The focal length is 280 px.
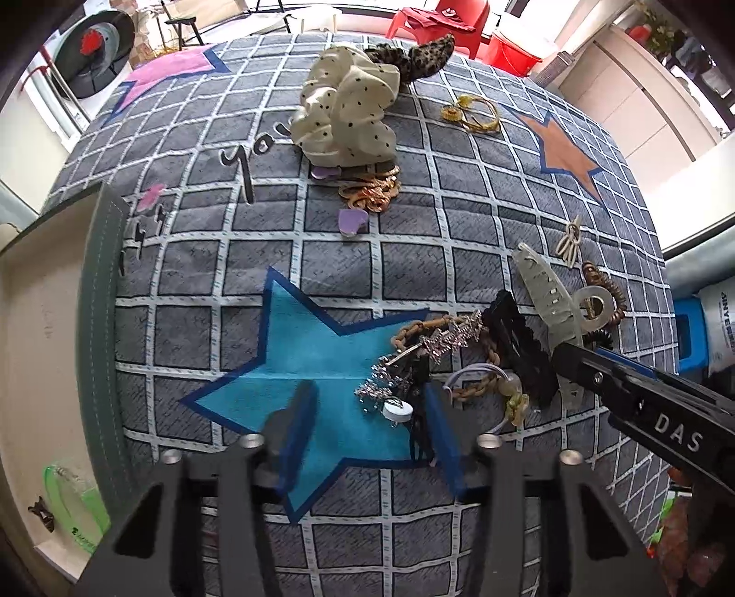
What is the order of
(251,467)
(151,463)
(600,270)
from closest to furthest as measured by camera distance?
(251,467)
(151,463)
(600,270)

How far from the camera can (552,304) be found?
0.152m

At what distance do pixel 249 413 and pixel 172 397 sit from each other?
0.046 m

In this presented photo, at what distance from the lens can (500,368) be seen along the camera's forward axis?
0.467 ft

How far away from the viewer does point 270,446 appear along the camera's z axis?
74 mm

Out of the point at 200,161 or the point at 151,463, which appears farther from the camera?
the point at 200,161

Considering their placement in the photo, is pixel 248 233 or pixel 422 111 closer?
pixel 248 233

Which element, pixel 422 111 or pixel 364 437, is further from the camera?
pixel 422 111

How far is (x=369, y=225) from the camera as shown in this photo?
15.9cm

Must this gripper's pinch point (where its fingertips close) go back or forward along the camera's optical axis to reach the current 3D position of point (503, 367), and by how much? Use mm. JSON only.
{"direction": "forward", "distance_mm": 21}

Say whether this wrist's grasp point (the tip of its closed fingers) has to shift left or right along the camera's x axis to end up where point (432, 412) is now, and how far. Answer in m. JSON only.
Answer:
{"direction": "right", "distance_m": 0.023}

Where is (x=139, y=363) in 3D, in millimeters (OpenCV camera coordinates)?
(-131, 28, 120)

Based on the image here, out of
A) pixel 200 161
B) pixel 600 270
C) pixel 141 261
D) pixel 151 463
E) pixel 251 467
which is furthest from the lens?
pixel 600 270

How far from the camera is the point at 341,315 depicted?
14.6 cm

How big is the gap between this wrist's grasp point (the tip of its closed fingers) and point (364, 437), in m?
0.028

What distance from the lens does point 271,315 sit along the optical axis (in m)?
0.140

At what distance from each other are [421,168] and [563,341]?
0.148m

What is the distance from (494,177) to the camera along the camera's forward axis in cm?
18.6

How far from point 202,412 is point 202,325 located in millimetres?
46

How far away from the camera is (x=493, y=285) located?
164 millimetres

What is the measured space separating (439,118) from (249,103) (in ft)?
0.527

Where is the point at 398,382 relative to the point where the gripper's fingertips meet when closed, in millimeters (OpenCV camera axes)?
(14, -2, 3)

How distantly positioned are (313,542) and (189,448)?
0.084 metres

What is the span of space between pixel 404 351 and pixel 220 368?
0.094m

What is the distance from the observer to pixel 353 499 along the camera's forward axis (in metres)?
0.125

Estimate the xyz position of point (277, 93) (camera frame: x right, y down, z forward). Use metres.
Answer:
(-0.079, -0.188, 0.178)

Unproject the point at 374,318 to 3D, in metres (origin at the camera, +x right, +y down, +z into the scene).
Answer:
(0.002, 0.002, 0.148)
